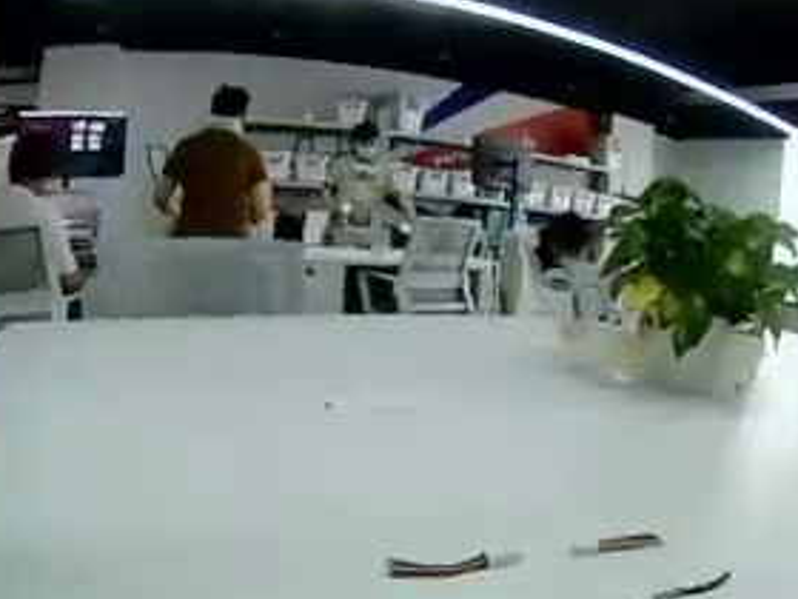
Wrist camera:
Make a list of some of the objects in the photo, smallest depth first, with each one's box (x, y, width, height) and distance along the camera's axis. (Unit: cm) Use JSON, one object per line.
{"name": "black computer monitor", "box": [20, 111, 108, 69], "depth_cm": 290.2}
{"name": "gray office chair", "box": [393, 217, 89, 97], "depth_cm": 321.2}
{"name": "black computer monitor", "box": [470, 134, 63, 63], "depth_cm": 479.9}

